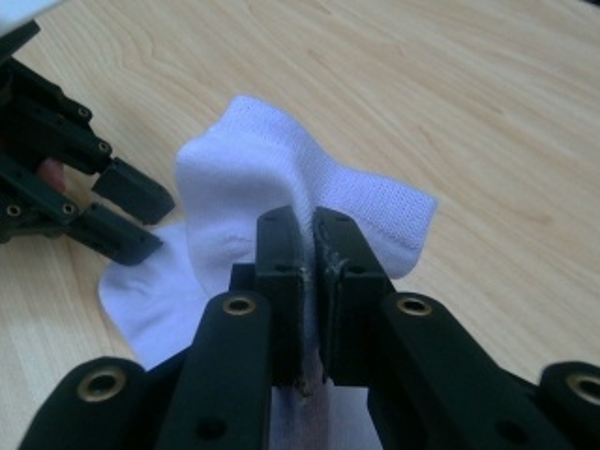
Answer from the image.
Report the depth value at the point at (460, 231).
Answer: 23.5cm
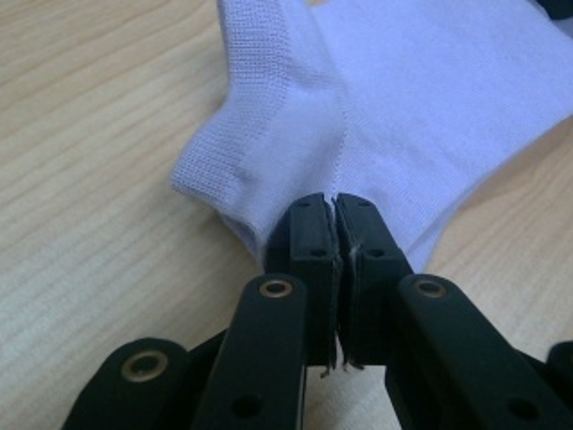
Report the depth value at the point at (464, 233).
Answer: 12.2cm
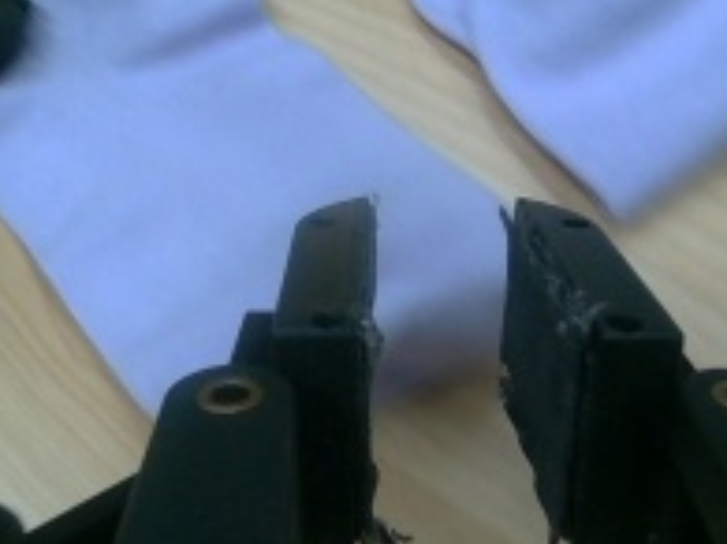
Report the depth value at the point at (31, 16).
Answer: 20.2cm
